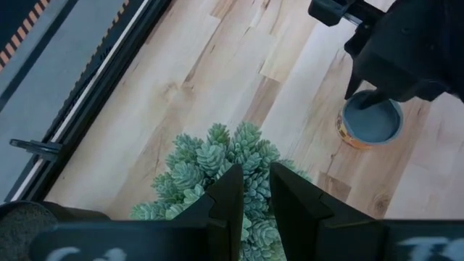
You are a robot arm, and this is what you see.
(1) How far is the plant beyond where the jaws currently end, along the gripper axis in meters?
Solution: 0.064 metres
(2) Is the gripper pointing at the plant tightly enough, meaning within 0.02 metres?
Solution: No
